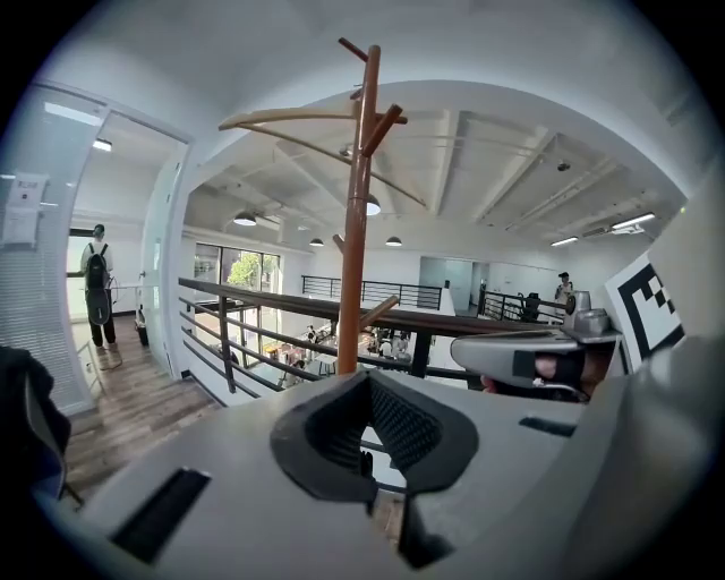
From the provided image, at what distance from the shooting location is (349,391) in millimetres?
84

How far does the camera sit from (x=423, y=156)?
280.0 cm

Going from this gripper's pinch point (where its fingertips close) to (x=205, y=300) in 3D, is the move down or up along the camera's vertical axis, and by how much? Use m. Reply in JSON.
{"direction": "down", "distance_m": 0.307}

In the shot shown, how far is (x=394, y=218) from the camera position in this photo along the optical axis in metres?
5.944

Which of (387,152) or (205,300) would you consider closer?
(387,152)

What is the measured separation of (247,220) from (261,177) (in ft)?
3.741

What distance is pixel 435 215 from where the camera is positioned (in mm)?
5264

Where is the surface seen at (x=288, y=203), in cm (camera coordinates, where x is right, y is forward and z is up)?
(-221.6, 450.6, 248.7)

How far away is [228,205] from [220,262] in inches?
64.83

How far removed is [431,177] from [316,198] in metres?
3.141

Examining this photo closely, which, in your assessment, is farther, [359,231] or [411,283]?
[411,283]

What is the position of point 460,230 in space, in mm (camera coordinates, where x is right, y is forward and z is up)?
(3331, 5294, 1978)

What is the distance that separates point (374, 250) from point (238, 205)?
4701 millimetres

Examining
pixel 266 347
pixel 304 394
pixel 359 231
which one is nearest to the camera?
pixel 304 394

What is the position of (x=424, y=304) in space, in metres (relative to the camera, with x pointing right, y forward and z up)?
(2.118, 5.800, -0.575)

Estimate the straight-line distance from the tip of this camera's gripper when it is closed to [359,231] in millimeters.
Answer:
196

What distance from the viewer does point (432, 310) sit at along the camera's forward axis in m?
5.539

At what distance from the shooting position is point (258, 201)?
164.19 inches

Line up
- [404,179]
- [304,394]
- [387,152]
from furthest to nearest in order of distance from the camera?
[404,179] > [387,152] > [304,394]

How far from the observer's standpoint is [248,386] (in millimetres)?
1101

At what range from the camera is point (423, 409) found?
6.1 centimetres

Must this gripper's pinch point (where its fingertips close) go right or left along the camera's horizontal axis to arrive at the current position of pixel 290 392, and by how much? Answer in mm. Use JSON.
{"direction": "left", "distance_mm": 47}

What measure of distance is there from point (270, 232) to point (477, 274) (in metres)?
7.285

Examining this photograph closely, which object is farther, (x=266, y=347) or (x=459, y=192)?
(x=266, y=347)

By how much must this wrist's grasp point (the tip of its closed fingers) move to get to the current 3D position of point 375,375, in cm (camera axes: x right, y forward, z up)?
(-0.1, -1.2, 0.0)

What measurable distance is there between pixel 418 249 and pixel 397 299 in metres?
5.940

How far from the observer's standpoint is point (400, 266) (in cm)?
607.3
